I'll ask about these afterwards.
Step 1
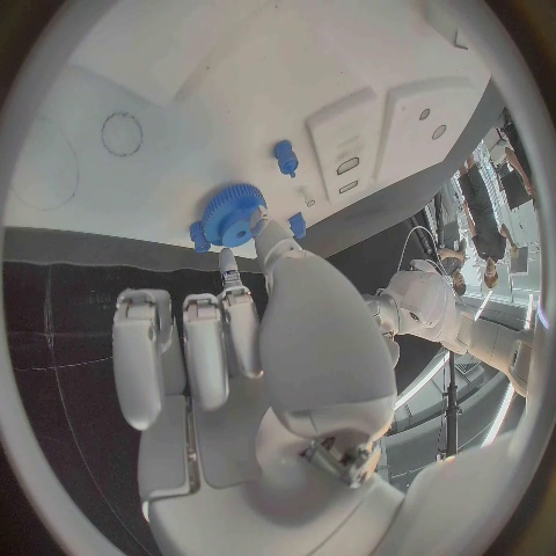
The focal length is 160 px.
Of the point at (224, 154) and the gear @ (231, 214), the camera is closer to the point at (224, 154).
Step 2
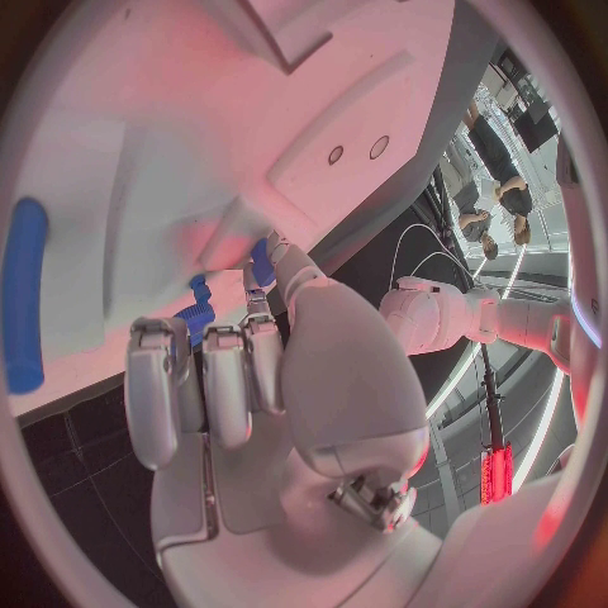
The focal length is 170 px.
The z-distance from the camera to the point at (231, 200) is 8.8 centimetres.
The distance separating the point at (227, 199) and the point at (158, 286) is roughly 7.0 centimetres.
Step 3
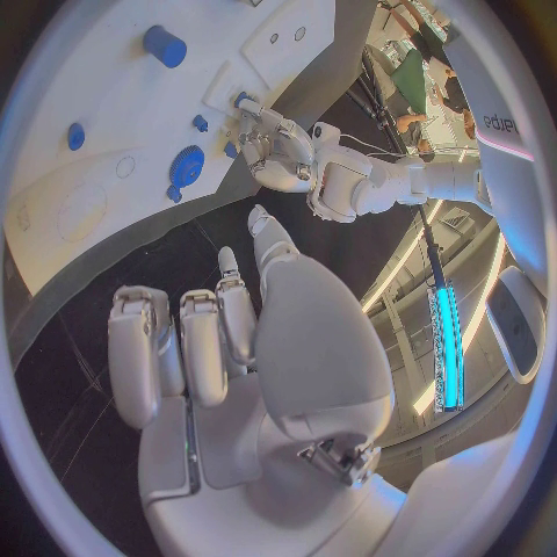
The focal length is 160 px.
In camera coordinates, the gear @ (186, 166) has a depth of 18.3 centimetres.
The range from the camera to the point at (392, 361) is 210.0 centimetres.
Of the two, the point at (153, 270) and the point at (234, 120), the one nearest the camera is the point at (234, 120).
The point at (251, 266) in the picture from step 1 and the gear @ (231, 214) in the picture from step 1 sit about 23.2 centimetres from each other.
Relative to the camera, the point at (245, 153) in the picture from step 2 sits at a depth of 6.9 centimetres.
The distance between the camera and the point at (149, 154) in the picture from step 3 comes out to 12.6 centimetres.
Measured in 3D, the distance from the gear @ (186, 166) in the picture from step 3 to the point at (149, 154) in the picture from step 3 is 6.1 centimetres.
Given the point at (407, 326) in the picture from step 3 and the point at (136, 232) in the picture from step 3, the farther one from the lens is the point at (407, 326) in the picture from step 3.
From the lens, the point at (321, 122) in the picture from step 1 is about 8.1 centimetres away.
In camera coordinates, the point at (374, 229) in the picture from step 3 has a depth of 104.7 centimetres.
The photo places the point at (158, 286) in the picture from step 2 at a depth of 9.7 centimetres.
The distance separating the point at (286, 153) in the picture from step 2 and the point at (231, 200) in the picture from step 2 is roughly 3.9 centimetres.
